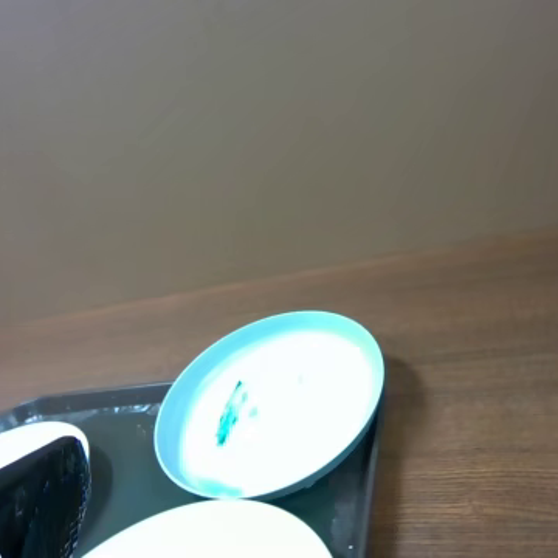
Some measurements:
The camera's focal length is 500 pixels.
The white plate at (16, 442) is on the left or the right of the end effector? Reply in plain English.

To center on the white plate at (16, 442), the arm must translate left.

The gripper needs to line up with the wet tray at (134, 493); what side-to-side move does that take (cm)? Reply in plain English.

Relative to the jaws, the side-to-side position of the wet tray at (134, 493) is 14.5 cm to the left.

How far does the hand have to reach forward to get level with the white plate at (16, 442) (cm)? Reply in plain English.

Projected onto the approach axis, the distance from the fingertips to the white plate at (16, 442) comes to 26.2 cm.

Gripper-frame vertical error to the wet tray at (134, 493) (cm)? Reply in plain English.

In the gripper frame, the vertical correction needed to align with the wet tray at (134, 493) is 22.5 cm down.

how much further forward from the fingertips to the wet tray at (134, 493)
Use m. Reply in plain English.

In the pointing direction, the distance still to close between the jaws and the wet tray at (134, 493) is 0.194 m.

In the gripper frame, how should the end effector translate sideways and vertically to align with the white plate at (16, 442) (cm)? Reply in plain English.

To center the white plate at (16, 442) on the tool axis, the gripper moves 27.6 cm to the left and 24.0 cm down.

